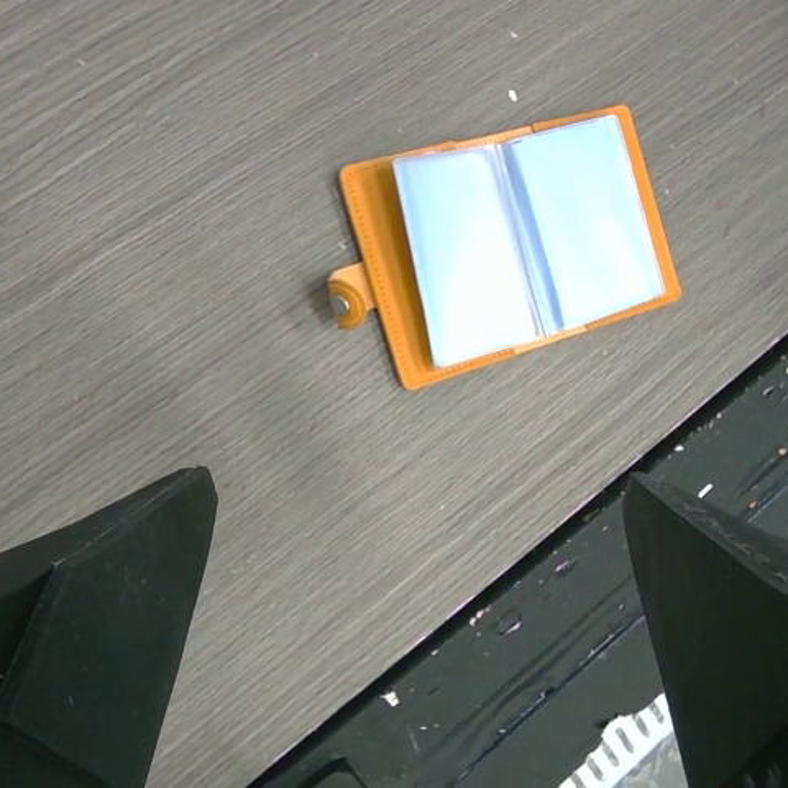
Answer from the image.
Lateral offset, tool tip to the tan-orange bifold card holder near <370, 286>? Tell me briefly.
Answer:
About 0.023 m to the left, I think.
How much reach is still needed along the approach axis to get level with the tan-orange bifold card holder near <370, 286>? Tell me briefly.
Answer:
About 0.162 m, forward only.
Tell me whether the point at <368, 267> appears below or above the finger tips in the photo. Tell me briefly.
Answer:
The point at <368, 267> appears above the finger tips in the photo.
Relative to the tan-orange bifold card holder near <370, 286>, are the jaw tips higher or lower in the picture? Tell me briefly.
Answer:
The jaw tips are lower in the picture.
